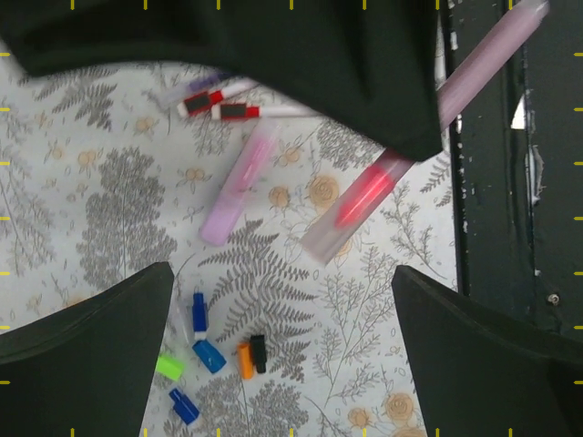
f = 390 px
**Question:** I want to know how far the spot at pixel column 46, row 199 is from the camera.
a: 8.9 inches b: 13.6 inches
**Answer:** b

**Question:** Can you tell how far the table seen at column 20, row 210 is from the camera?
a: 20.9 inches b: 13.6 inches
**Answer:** b

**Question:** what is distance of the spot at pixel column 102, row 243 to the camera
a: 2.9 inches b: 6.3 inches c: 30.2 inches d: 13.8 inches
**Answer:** d

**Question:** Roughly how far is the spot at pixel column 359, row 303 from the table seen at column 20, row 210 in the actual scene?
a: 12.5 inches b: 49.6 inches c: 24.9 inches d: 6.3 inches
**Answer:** a

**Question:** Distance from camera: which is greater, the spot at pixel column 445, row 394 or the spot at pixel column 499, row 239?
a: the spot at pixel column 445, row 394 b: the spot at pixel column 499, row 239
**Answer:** b

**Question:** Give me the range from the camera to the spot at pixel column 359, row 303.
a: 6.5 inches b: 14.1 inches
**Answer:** b

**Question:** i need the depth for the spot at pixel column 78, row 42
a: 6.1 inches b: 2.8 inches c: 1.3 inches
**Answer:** b

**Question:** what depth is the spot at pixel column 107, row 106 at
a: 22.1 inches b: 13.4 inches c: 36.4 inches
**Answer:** b

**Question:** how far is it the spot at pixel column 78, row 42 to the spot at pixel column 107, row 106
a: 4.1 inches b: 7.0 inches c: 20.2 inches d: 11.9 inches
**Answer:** d

